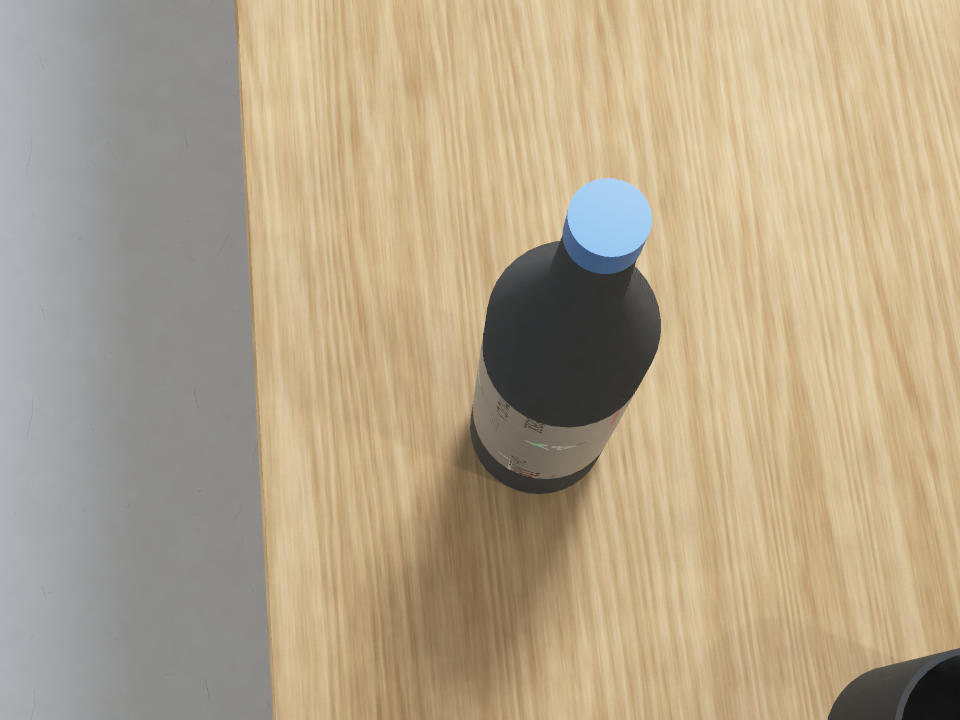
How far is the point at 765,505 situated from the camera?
76.2 cm

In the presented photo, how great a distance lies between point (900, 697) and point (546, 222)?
13.14 inches

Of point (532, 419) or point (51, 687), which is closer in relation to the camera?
point (532, 419)

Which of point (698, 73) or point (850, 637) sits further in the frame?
point (698, 73)

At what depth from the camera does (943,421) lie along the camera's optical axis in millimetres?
781

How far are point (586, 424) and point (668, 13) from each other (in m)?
0.348

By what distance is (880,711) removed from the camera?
64.6cm

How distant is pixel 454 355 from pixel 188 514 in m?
0.941

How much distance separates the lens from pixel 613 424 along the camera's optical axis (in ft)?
2.139

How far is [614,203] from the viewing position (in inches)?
19.05

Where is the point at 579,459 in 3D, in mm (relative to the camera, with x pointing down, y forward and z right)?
(50, 689, 50)

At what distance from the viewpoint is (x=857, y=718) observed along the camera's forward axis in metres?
0.678

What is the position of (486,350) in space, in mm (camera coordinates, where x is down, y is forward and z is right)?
(-4, 604, 3)

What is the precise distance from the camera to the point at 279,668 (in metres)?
0.725

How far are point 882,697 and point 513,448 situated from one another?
8.37 inches

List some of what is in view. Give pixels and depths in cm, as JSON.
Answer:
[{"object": "bottle", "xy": [566, 344], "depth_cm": 55.2}]

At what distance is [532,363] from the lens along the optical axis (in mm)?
569

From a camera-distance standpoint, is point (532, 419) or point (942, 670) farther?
point (942, 670)
